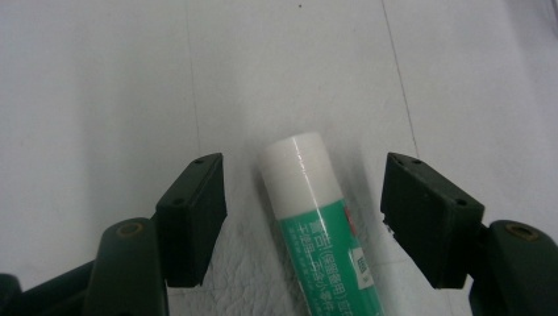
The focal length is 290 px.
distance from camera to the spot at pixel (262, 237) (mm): 116
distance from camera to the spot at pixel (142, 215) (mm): 117
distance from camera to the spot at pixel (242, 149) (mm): 122
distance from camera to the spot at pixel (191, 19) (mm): 131
